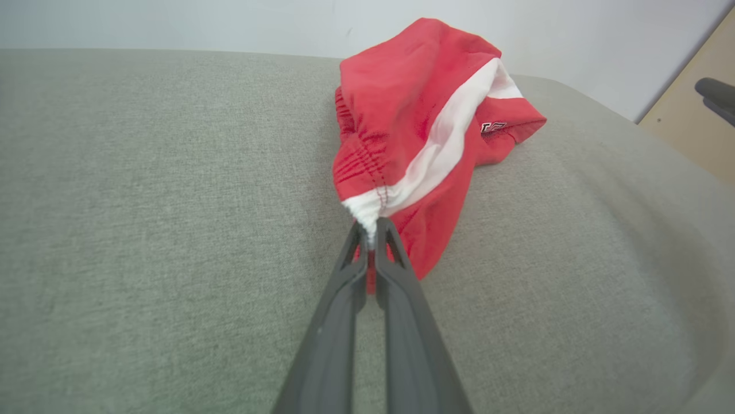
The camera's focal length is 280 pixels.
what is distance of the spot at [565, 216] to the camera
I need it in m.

0.221 m

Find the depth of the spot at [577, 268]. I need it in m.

0.191 m

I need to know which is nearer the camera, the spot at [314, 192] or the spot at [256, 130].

the spot at [314, 192]

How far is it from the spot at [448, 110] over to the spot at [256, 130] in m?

0.139 m

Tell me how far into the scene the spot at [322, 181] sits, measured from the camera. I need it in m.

0.187 m

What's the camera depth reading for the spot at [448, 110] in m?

0.170 m

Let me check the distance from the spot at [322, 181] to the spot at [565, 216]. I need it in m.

0.195 m

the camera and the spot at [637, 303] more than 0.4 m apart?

no

